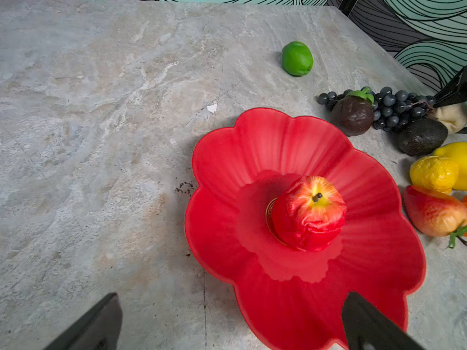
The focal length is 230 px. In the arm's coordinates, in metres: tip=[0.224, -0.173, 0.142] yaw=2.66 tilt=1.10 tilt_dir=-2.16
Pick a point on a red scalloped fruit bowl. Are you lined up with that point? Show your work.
Red scalloped fruit bowl: at (292, 285)
Going straight down, the gripper lands at: (195, 327)
Error right in the picture: about 0.094 m
Error up in the picture: about 0.033 m
Picture right, in the arm's axes = (cos(yaw), sin(yaw)) = (cos(2.66), sin(2.66)) = (-0.886, 0.463)
Picture up, in the arm's axes = (-sin(yaw), cos(yaw)) = (-0.463, -0.886)
Move = error right * picture right + error up * picture up = 0.094 * (-0.886, 0.463) + 0.033 * (-0.463, -0.886) = (-0.099, 0.014) m
New position = tip + move = (0.224, -0.173) + (-0.099, 0.014) = (0.125, -0.159) m
Length of the move = sqrt((-0.099)^2 + 0.014^2) = 0.100 m
Lined up (within 0.02 m)? 0.100 >= 0.02, so no
